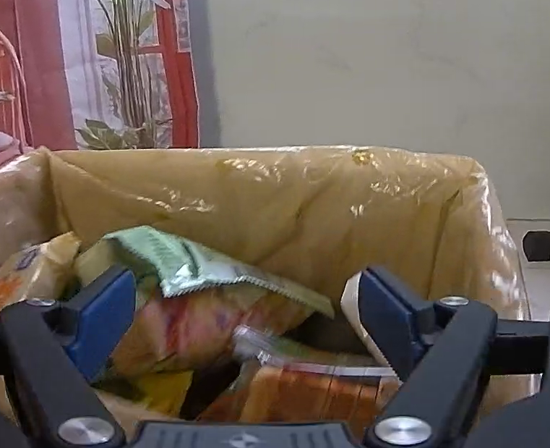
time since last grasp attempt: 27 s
Question: How far away does the spot at (x=272, y=190) sit from the point where this was shot? Use a full sentence.
Answer: The picture puts the spot at (x=272, y=190) at a depth of 0.32 metres.

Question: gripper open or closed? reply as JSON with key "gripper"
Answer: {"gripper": "open"}

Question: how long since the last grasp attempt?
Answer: 27 s

Question: Give the depth of the spot at (x=480, y=199) relative to the camera. Use a full sentence.
Answer: The spot at (x=480, y=199) appears at a camera distance of 0.25 metres.

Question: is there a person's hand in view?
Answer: No, none visible

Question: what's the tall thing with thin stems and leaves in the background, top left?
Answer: A plant

Question: Camera-to-spot at (x=352, y=48) range? Use a full sentence.
Answer: Along the camera's viewing axis, the spot at (x=352, y=48) is 1.47 metres out.

